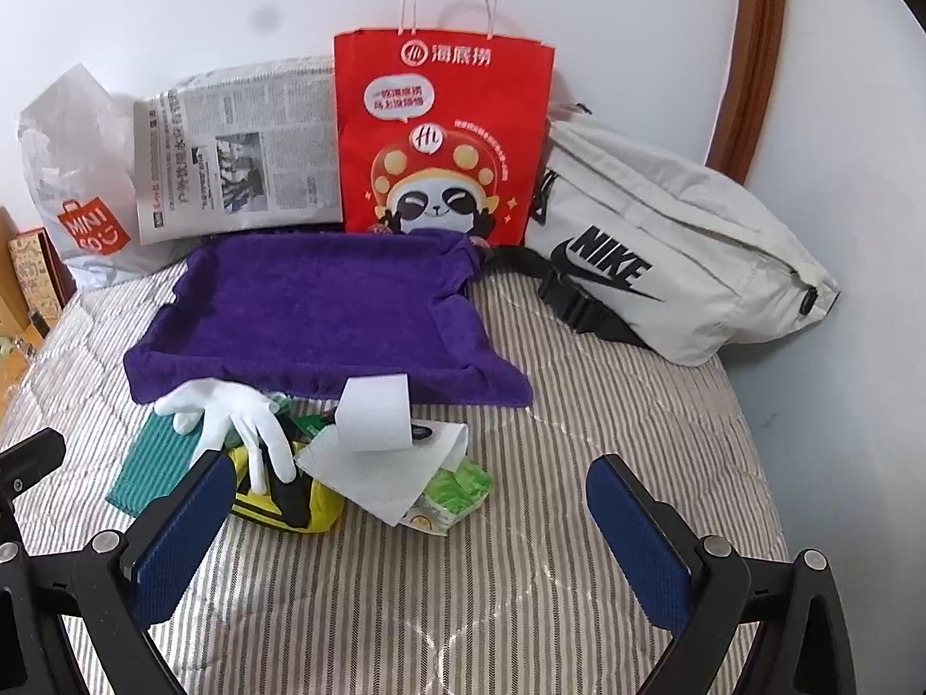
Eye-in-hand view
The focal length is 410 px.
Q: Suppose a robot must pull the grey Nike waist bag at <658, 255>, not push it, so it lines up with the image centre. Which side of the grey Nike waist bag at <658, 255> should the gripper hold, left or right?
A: left
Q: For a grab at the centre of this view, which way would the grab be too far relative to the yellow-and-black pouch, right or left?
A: right
